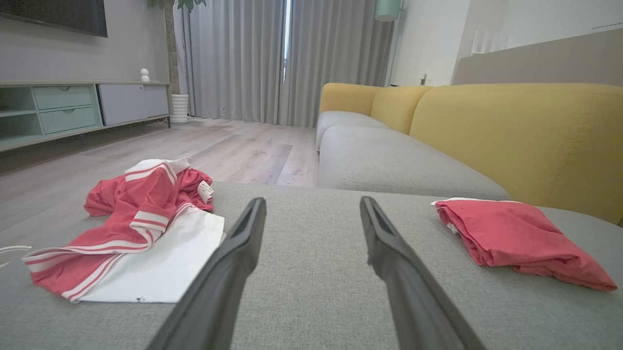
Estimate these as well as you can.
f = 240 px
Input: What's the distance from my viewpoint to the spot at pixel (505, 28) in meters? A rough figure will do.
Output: 1.6
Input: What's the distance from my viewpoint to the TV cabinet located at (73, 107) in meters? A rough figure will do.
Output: 1.6
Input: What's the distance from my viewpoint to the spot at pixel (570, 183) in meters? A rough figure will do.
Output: 0.6
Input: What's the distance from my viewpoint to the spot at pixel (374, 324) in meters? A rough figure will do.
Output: 0.2
